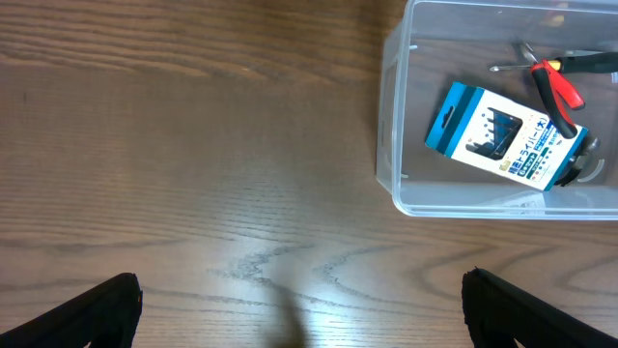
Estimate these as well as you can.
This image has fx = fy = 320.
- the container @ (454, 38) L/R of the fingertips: Right.
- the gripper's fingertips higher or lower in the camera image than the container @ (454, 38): Lower.
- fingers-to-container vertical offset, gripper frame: Up 6 cm.
